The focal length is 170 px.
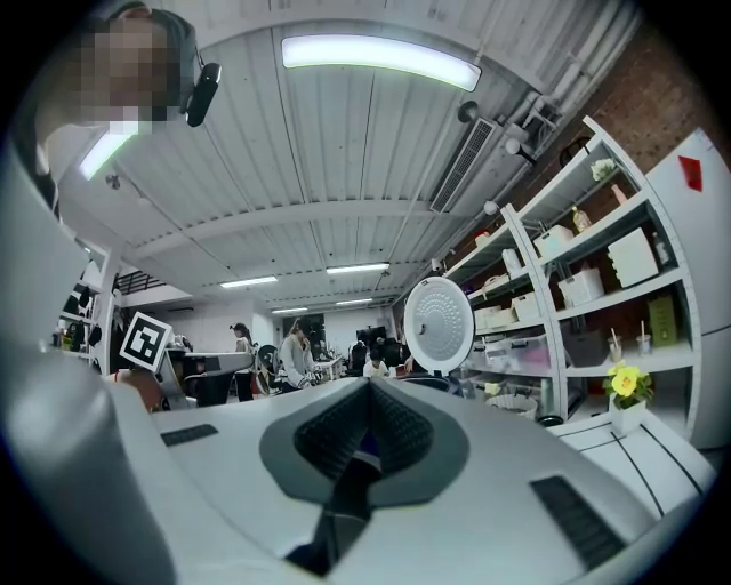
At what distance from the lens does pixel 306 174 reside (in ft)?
5.24

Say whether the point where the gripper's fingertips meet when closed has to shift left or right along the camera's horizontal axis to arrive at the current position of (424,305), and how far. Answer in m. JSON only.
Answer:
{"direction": "right", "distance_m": 0.177}

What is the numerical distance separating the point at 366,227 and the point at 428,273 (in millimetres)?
1989

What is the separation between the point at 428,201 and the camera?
7.301 ft

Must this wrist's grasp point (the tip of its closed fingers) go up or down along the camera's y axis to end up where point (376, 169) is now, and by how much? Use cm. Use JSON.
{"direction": "up", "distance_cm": 143.4}

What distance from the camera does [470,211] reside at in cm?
202.7

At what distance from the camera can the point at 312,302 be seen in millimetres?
5154

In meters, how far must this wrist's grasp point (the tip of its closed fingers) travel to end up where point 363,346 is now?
4.99

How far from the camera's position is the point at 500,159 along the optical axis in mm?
1215

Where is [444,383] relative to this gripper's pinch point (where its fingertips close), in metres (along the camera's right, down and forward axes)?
(0.185, 0.160, 0.255)

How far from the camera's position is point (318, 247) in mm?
2960

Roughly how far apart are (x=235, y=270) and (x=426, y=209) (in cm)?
383.8

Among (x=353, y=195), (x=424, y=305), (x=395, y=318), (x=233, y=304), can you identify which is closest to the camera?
(x=424, y=305)

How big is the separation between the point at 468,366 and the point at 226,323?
5.88 meters

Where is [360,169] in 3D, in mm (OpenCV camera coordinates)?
(-98, -1364, 1662)

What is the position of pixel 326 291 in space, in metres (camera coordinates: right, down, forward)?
(-1.343, -0.041, 5.266)

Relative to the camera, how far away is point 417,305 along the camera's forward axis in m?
0.55

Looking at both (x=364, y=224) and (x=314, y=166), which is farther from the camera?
(x=364, y=224)

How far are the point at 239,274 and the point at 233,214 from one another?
1989 mm

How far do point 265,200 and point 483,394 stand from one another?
130.78 inches

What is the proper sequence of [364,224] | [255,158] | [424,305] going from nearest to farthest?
[424,305]
[255,158]
[364,224]

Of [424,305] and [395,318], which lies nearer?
[424,305]

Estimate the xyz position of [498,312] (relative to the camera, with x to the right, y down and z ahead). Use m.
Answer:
(1.221, 0.182, 1.402)

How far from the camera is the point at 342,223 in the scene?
8.161 feet

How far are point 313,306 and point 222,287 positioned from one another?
2.65m

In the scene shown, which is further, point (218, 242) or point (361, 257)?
point (361, 257)

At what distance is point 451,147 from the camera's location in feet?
4.69
